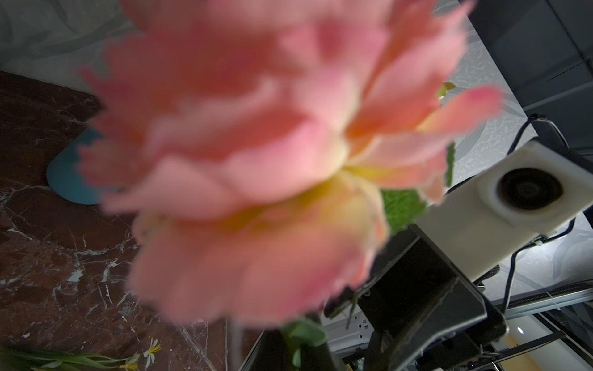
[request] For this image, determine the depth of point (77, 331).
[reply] Its depth is about 31.1 centimetres.
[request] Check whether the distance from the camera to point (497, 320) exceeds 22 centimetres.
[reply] no
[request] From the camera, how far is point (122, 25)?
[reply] Somewhere near 42.8 centimetres.
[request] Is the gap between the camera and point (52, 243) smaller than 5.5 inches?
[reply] no
